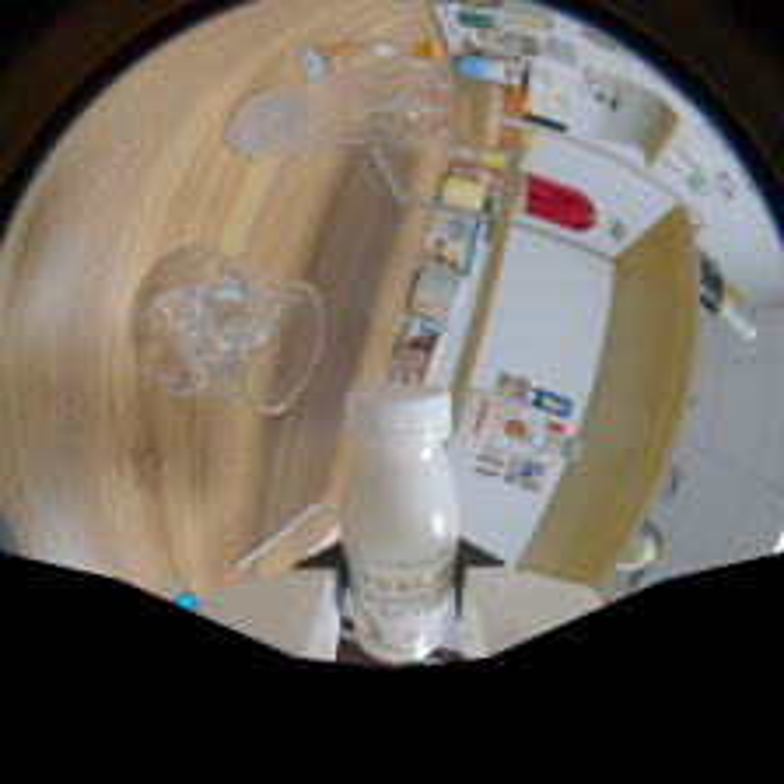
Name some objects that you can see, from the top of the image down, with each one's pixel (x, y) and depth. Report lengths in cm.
1. yellow cup: [456, 190]; 52.9 cm
2. red bottle: [540, 197]; 17.4 cm
3. clear glass goblet: [204, 327]; 11.0 cm
4. clear plastic bottle: [488, 418]; 19.6 cm
5. clear plastic bottle: [400, 498]; 9.1 cm

